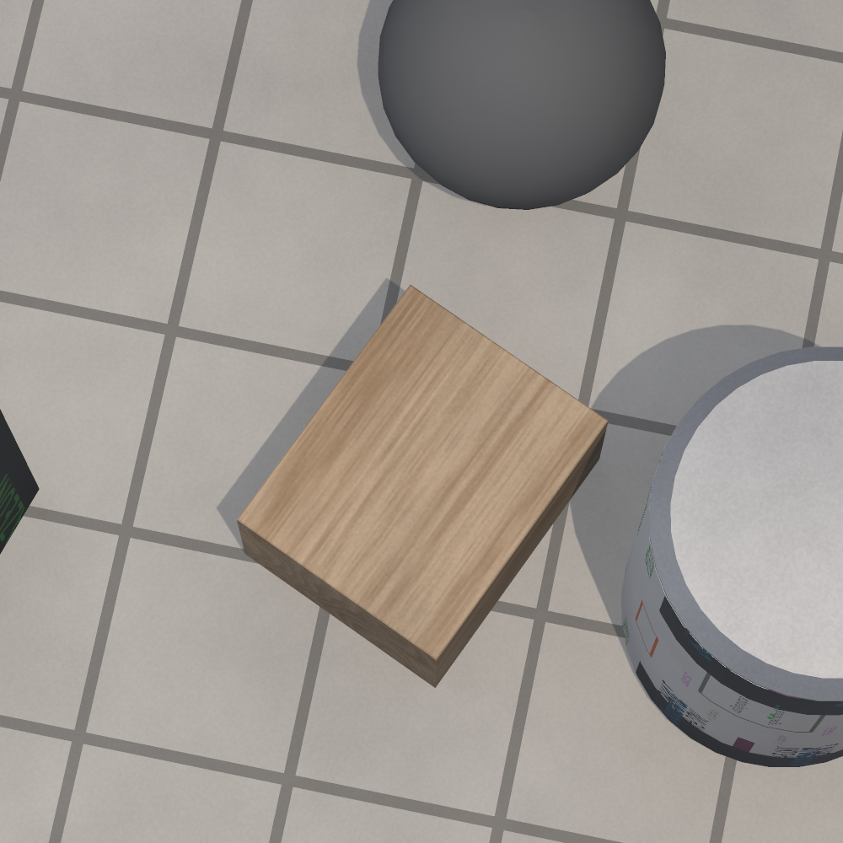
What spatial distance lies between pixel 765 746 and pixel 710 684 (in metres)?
0.047

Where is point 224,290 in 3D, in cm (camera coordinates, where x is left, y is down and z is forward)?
(4.7, -3.1, 85.3)

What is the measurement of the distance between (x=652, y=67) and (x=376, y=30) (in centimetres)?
8.4

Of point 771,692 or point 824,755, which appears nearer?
point 771,692

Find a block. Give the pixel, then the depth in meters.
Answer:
[422,485], 0.801 meters

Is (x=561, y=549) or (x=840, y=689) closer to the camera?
(x=840, y=689)

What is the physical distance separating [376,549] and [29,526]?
0.303ft

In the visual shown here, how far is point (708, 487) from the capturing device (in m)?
0.730

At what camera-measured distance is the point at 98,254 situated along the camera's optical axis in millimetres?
855

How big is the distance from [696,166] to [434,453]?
0.110 metres

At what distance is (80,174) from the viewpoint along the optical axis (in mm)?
860

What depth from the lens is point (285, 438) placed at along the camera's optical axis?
2.773ft

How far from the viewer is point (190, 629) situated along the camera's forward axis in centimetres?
83.5

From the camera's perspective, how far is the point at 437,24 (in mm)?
805

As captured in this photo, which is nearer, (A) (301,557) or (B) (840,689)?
(B) (840,689)

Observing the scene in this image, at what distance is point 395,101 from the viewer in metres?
0.818

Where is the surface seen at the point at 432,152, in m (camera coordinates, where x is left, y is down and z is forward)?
(-0.003, -0.061, 0.816)

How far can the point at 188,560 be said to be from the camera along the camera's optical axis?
33.01 inches
